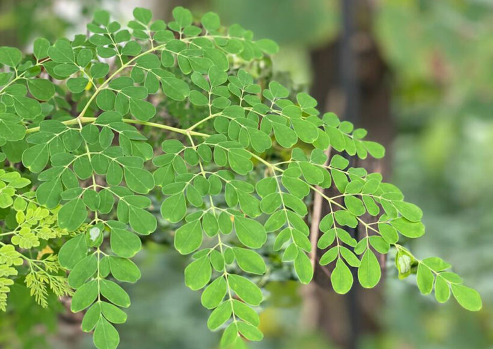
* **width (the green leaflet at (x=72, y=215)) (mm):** 15
